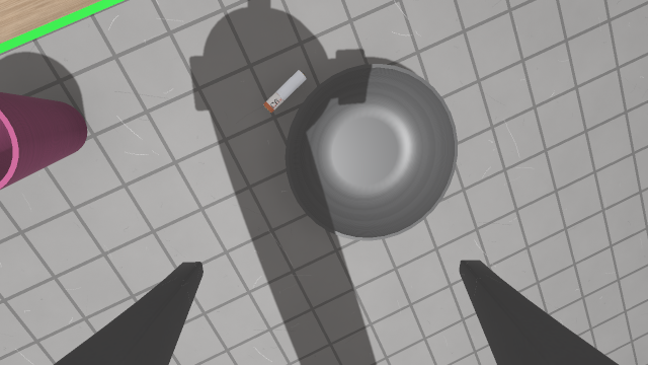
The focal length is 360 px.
fingertips to the cup along approach axis: 127 millimeters
claw alignment to the cup: left by 184 millimeters, up by 6 millimeters
gripper tip distance to the battery: 234 millimeters
TCP delta to the point at [227, 364]: left by 106 millimeters, down by 256 millimeters, forward by 183 millimeters
Hand cam up/down from the tool axis for the point at [101, 47]: up
